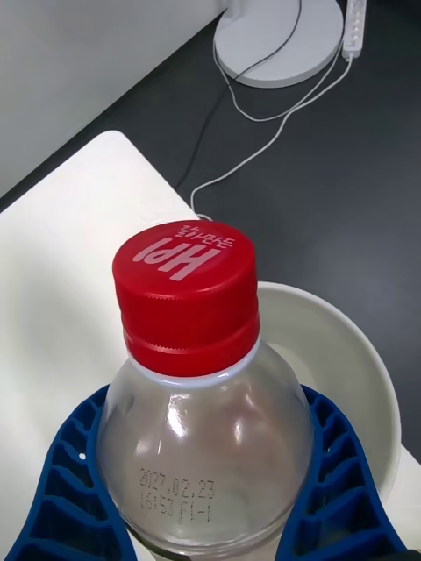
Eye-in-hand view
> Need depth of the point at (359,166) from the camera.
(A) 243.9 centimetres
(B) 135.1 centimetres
(B)
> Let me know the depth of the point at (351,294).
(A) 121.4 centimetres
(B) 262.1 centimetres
(A)
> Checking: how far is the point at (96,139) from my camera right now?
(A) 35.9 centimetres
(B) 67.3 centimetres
(B)
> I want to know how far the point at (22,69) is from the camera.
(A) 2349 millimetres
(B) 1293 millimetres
(B)
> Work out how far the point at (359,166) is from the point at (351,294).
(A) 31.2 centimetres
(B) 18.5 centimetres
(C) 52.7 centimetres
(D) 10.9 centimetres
(C)
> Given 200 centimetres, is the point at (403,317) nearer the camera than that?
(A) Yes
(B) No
(A)
